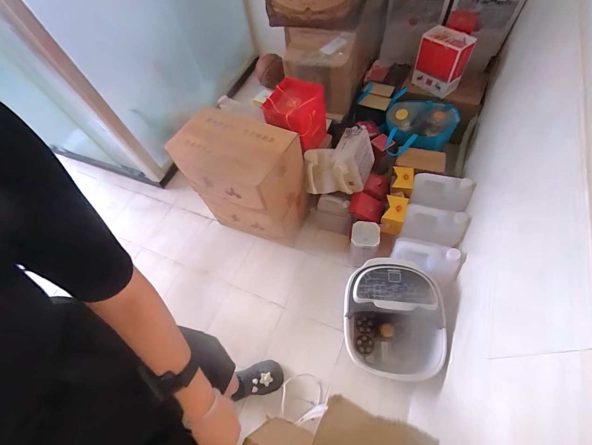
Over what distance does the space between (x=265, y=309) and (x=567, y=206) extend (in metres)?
1.163

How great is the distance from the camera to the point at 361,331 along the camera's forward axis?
106.5 cm

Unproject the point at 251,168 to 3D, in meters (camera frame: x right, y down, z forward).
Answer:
(-0.151, -0.186, 0.940)

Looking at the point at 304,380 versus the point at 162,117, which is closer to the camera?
the point at 304,380

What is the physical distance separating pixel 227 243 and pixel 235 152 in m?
0.612

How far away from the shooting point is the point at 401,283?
0.911 m

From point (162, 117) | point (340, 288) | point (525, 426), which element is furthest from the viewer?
point (162, 117)

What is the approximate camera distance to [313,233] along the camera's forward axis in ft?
4.497

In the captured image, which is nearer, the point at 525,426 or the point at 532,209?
the point at 525,426

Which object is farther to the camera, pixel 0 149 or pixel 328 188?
pixel 328 188

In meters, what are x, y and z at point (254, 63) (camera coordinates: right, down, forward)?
(-0.321, -1.218, 2.106)

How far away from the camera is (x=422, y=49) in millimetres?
1368

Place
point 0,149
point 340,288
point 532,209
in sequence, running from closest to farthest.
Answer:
point 0,149, point 532,209, point 340,288

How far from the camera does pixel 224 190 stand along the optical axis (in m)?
1.071

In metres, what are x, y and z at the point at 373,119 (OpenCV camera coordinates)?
(0.399, -0.529, 1.414)

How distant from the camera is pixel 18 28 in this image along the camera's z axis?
3.262ft

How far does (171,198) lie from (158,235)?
24.3cm

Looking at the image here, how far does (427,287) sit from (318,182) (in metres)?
0.571

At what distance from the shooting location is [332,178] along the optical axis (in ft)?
3.677

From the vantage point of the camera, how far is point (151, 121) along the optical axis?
150.7cm

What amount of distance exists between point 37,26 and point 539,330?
190.2 cm

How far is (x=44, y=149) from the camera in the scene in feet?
0.735

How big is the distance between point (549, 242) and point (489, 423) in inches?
21.53
